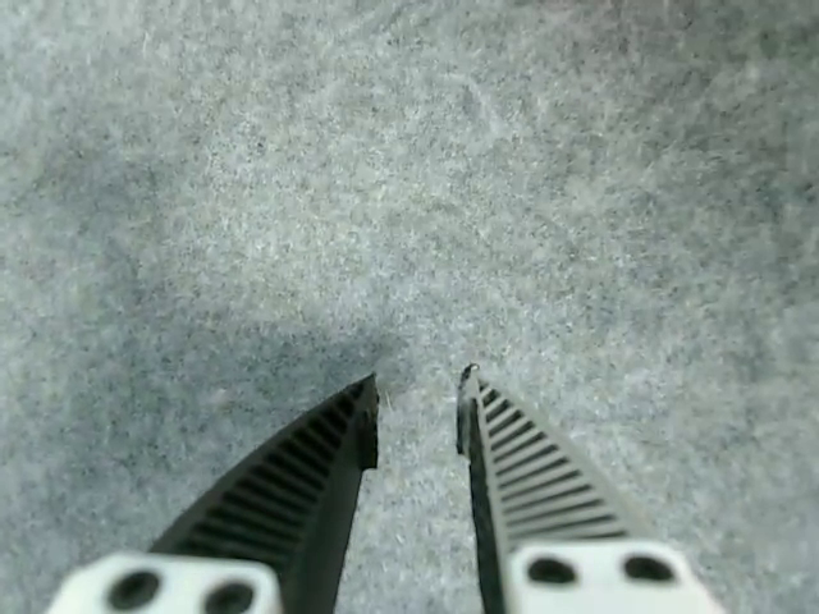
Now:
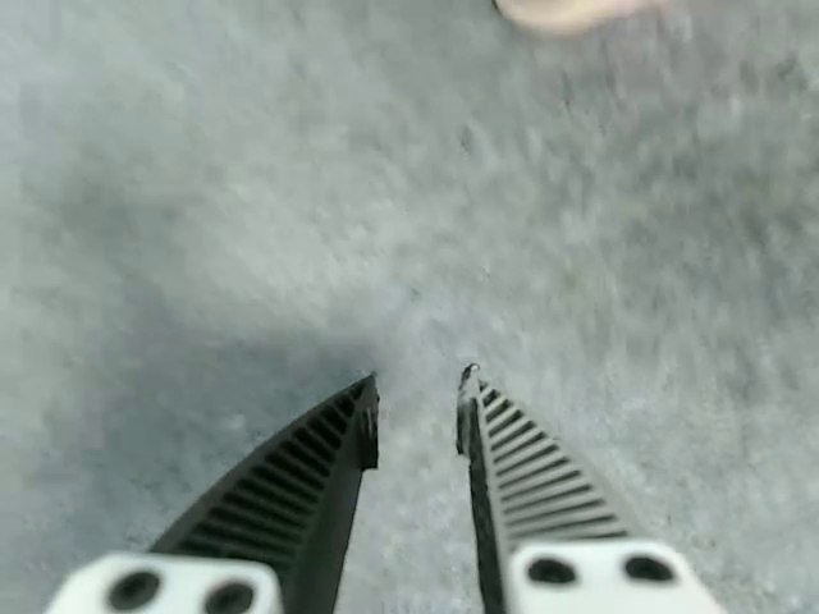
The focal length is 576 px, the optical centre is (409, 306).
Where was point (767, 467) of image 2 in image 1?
[771, 443]
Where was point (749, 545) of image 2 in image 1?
[751, 521]
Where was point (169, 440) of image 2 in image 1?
[152, 417]
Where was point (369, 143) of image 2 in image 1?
[364, 105]
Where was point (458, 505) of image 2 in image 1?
[455, 483]
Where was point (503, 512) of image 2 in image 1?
on the gripper
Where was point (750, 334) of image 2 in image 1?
[758, 308]
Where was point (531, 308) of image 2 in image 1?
[534, 281]
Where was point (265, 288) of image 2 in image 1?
[253, 258]
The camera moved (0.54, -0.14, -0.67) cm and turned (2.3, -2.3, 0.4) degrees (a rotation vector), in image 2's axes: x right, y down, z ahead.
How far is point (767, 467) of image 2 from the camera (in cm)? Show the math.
Same point in image 1: (771, 443)
Lens distortion: small
Corrected for the turn = (771, 443) rotated by (-2.3, 2.3, -0.4) degrees = (809, 469)
Disparity in x = 809 - 767 = 42 px
Pixels from centre = 809 - 409 = 400 px
Depth = (focal length · move right - pixels from centre · move ahead) / disparity = (576 · 0.54 - 400 · (-0.67)) / 42 = (311.04 - (-268)) / 42 = 579.04 / 42 = 13.8 cm
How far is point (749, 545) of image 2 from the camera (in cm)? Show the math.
Same point in image 1: (751, 521)
Lens distortion: small
Corrected for the turn = (751, 521) rotated by (-2.3, 2.3, -0.4) degrees = (791, 551)
Disparity in x = 791 - 749 = 42 px
Pixels from centre = 791 - 409 = 382 px
Depth = (focal length · move right - pixels from centre · move ahead) / disparity = (576 · 0.54 - 382 · (-0.67)) / 42 = (311.04 - (-255.94)) / 42 = 566.98 / 42 = 13.5 cm
